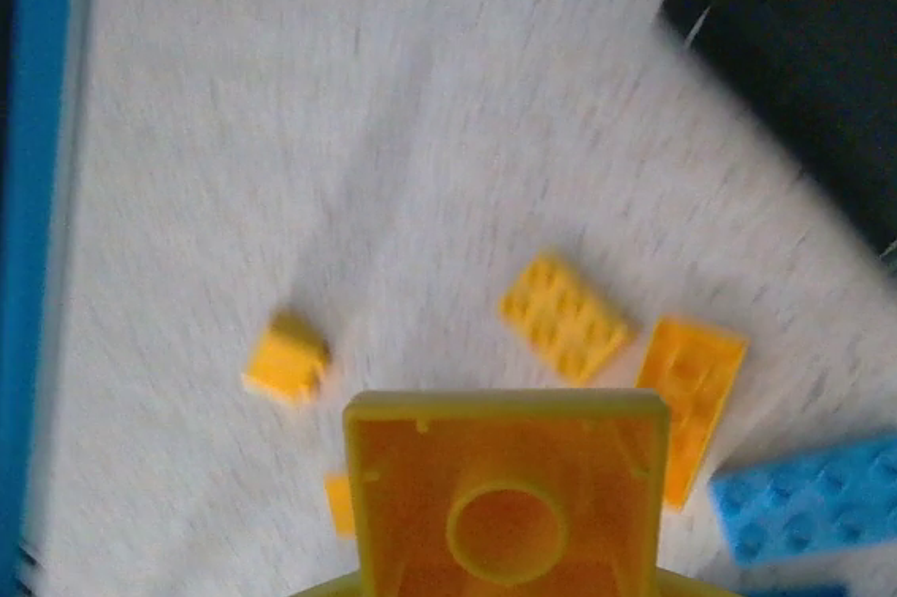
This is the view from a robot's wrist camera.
[request] Which is farther from the spot the photo was taken from, the blue brick seen at (x=858, y=493) or the small yellow brick seen at (x=552, y=308)?
A: the small yellow brick
B: the blue brick
[reply] A
[request] Tell me how wide the small yellow brick seen at (x=552, y=308) is.
A: 4.8 cm
B: 3.1 cm
[reply] B
[request] Give the true size of the small yellow brick seen at (x=552, y=308) along its longest axis.
A: 4.7 cm
B: 9.9 cm
C: 1.1 cm
D: 2.2 cm
[reply] A
